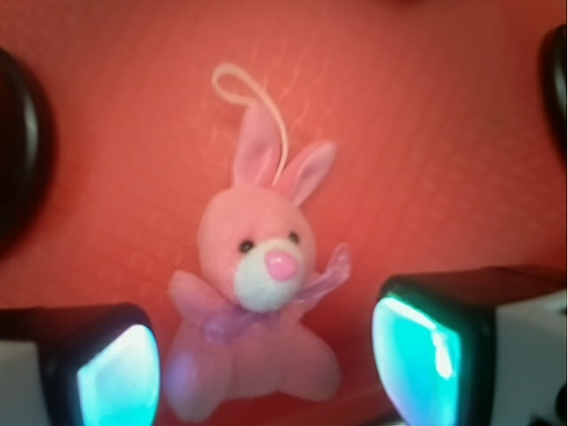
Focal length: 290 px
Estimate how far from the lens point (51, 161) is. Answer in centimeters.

9.7 cm.

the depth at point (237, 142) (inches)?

3.9 in.

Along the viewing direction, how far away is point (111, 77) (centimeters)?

10.0 cm.

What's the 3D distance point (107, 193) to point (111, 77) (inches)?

1.6 in.

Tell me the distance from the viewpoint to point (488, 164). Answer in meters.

0.106 m.

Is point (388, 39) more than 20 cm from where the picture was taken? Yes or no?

No.

